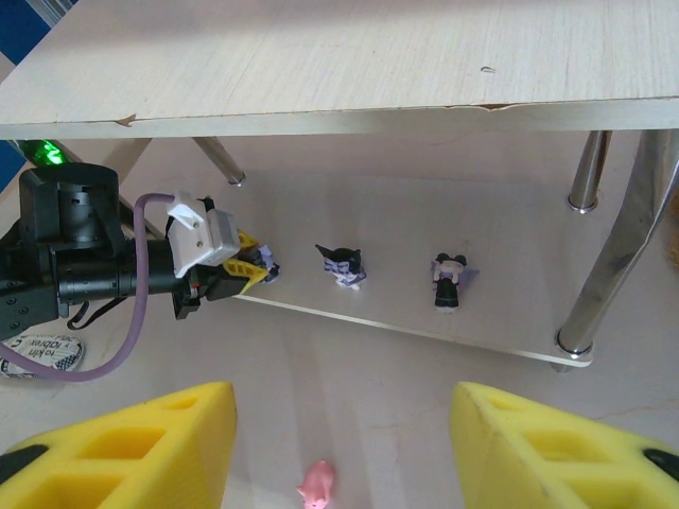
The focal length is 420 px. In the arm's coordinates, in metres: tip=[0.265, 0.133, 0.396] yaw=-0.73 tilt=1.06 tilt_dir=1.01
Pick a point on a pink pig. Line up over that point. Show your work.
Pink pig: at (314, 490)
Going straight down, the gripper lands at: (451, 492)
Offset right in the picture ≈ -0.134 m
Offset up in the picture ≈ 0.001 m
Picture right, in the arm's axes = (cos(yaw), sin(yaw)) = (cos(-0.73), sin(-0.73)) = (0.745, -0.667)
Picture up, in the arm's axes = (-sin(yaw), cos(yaw)) = (0.667, 0.745)
Move = offset right * picture right + offset up * picture up = -0.134 * (0.745, -0.667) + 0.001 * (0.667, 0.745) = (-0.099, 0.090) m
Goal = tip + move = (0.265, 0.133) + (-0.099, 0.090) = (0.166, 0.223) m
Distance to move = sqrt((-0.099)^2 + 0.090^2) = 0.134 m
Lined up before moving (within 0.02 m)? 0.134 >= 0.02, so no
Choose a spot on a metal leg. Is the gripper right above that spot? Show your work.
Metal leg: at (654, 180)
Going straight down, the gripper lands at: (451, 492)
Offset right in the picture ≈ 0.127 m
Offset up in the picture ≈ 0.113 m
Picture right, in the arm's axes = (cos(yaw), sin(yaw)) = (cos(-0.73), sin(-0.73)) = (0.745, -0.667)
Picture up, in the arm's axes = (-sin(yaw), cos(yaw)) = (0.667, 0.745)
Move = offset right * picture right + offset up * picture up = 0.127 * (0.745, -0.667) + 0.113 * (0.667, 0.745) = (0.170, -0.001) m
Goal = tip + move = (0.265, 0.133) + (0.170, -0.001) = (0.435, 0.132) m
Distance to move = sqrt(0.170^2 + (-0.001)^2) = 0.170 m
Lined up (within 0.02 m)? 0.170 >= 0.02, so no
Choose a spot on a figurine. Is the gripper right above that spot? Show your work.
Figurine: at (343, 264)
Going straight down, the gripper lands at: (451, 492)
Offset right in the picture ≈ -0.079 m
Offset up in the picture ≈ 0.206 m
Picture right, in the arm's axes = (cos(yaw), sin(yaw)) = (cos(-0.73), sin(-0.73)) = (0.745, -0.667)
Picture up, in the arm's axes = (-sin(yaw), cos(yaw)) = (0.667, 0.745)
Move = offset right * picture right + offset up * picture up = -0.079 * (0.745, -0.667) + 0.206 * (0.667, 0.745) = (0.079, 0.206) m
Goal = tip + move = (0.265, 0.133) + (0.079, 0.206) = (0.344, 0.339) m
Distance to move = sqrt(0.079^2 + 0.206^2) = 0.221 m
Lined up (within 0.02 m)? 0.221 >= 0.02, so no
